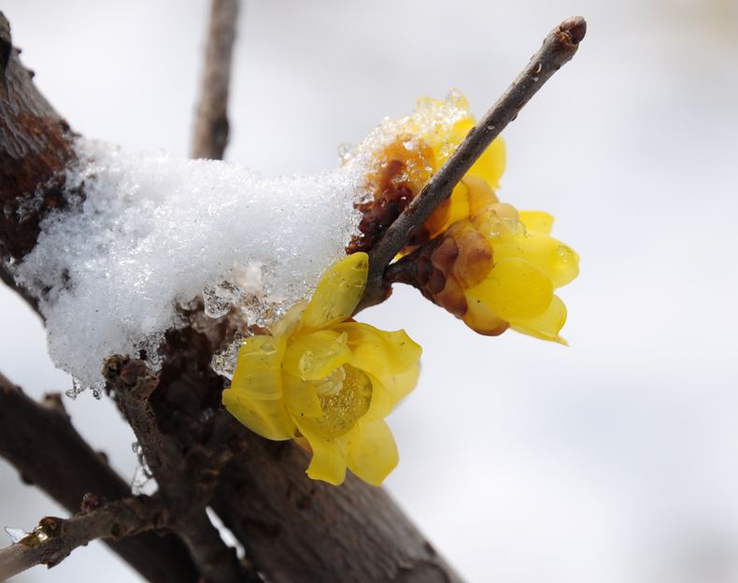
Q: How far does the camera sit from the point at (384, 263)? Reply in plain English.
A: Around 3.5 inches.
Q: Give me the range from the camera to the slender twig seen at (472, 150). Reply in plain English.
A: Estimated at 3.2 inches.
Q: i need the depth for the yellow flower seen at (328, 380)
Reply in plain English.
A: The depth is 3.4 inches.
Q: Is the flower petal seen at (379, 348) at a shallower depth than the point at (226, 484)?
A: yes
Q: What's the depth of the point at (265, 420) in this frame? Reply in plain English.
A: 3.3 inches from the camera.
